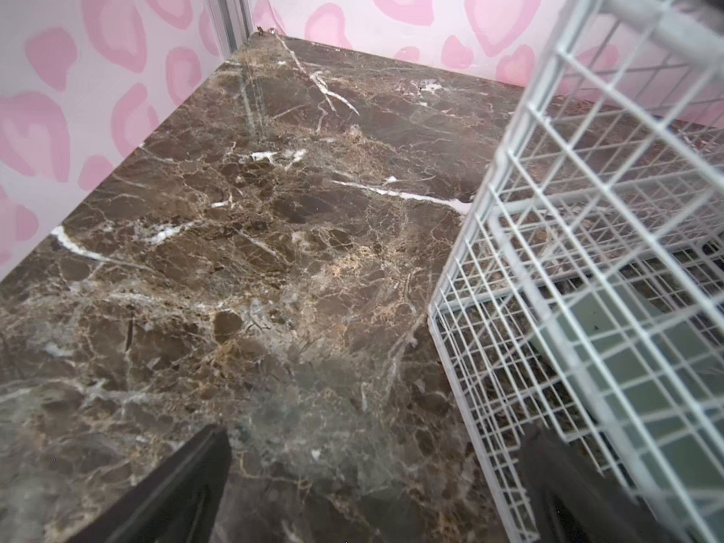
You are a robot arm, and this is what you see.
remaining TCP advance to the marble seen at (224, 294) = 0.092 m
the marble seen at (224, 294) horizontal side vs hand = left
